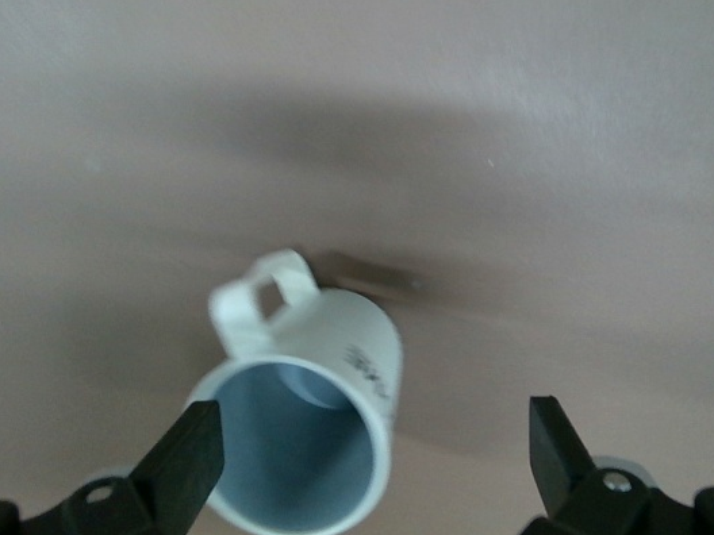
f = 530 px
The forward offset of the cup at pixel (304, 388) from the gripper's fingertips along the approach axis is 13.2cm.
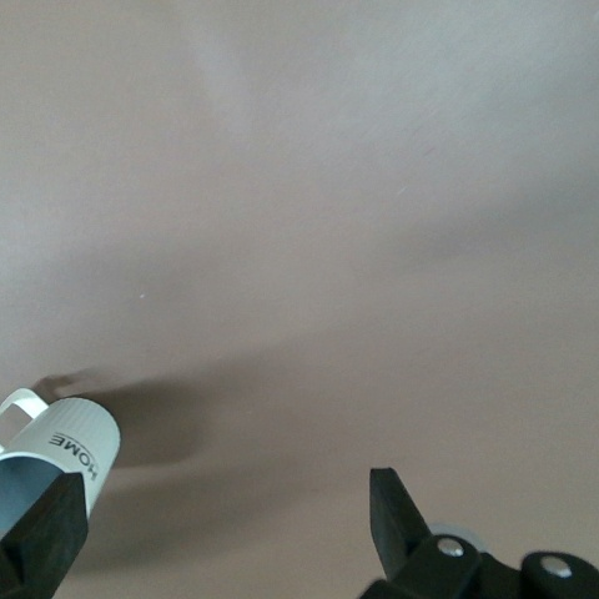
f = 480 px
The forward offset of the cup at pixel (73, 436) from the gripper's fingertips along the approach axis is 19.9cm.
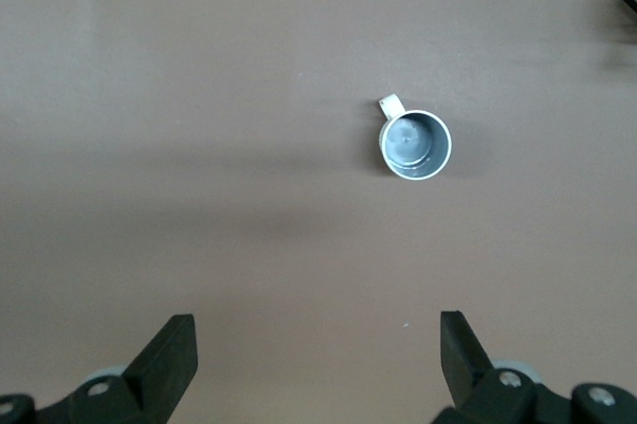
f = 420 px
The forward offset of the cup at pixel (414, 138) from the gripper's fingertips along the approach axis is 41.7cm.
